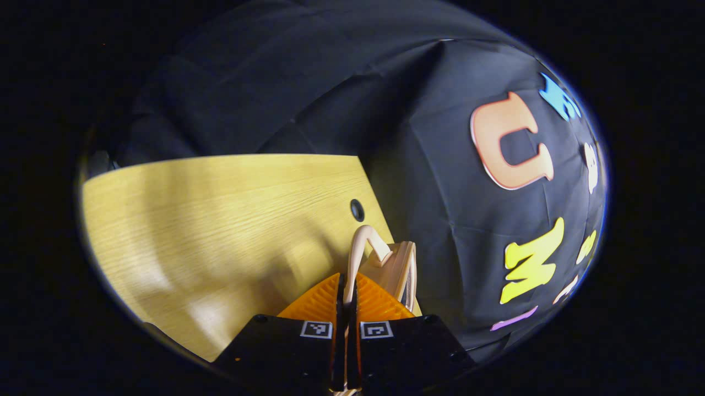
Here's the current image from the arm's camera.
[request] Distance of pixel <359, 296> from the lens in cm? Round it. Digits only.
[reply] 10
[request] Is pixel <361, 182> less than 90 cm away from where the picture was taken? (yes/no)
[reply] Yes.
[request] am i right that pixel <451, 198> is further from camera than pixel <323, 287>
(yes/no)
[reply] Yes.
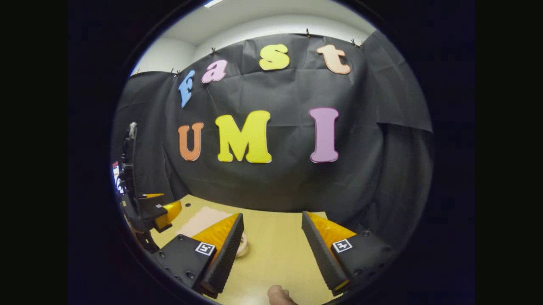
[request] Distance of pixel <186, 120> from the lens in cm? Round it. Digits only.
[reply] 85
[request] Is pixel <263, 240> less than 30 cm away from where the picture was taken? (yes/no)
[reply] No.
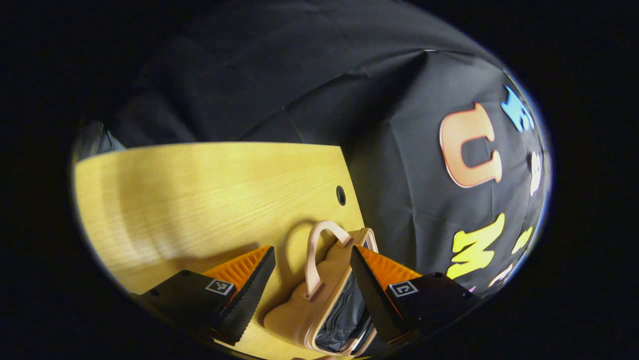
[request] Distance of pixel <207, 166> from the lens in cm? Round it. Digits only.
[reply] 11
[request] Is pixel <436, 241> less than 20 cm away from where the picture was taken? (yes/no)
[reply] No.
